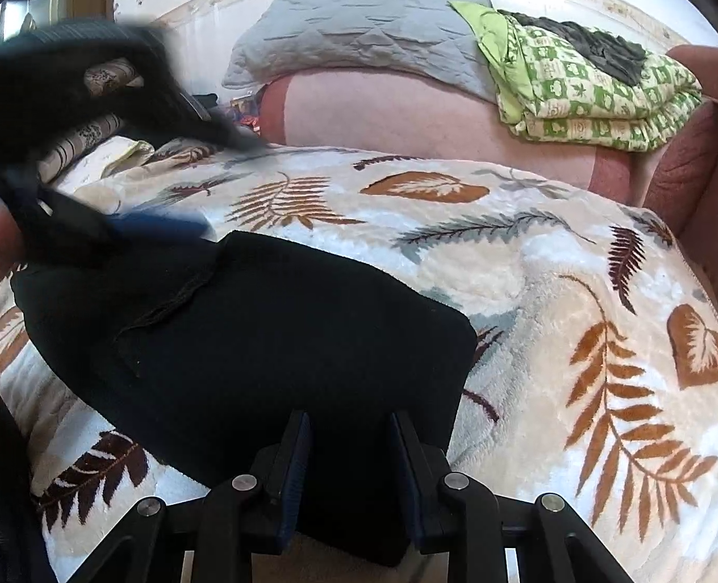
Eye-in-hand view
[request] Given pixel (493, 347) and pixel (256, 109), return the one farther from the camera.
a. pixel (256, 109)
b. pixel (493, 347)
[reply] a. pixel (256, 109)
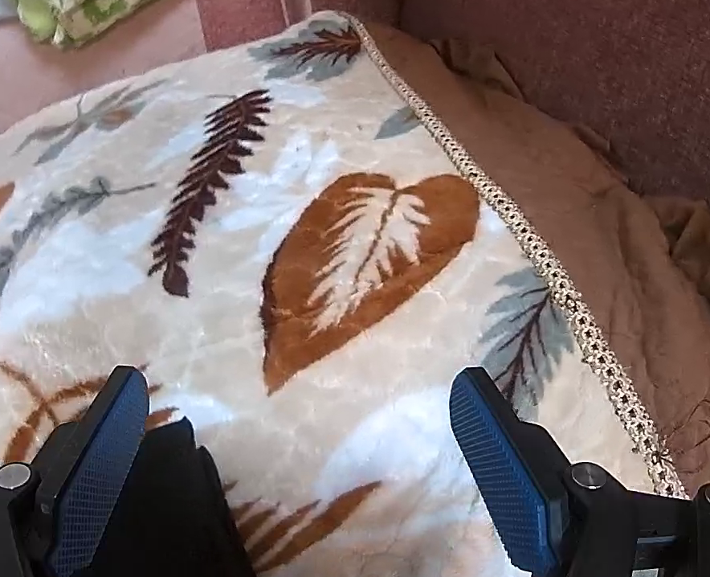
[request] Given pixel (422, 129) and pixel (385, 342), return the one farther from the camera.
a. pixel (385, 342)
b. pixel (422, 129)
[reply] b. pixel (422, 129)
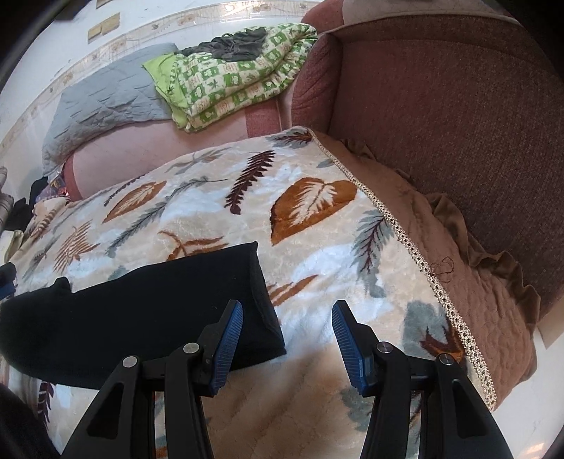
[request] Given pixel (467, 216) and pixel (319, 75), return the one farther from the camera.
a. pixel (467, 216)
b. pixel (319, 75)
[reply] b. pixel (319, 75)
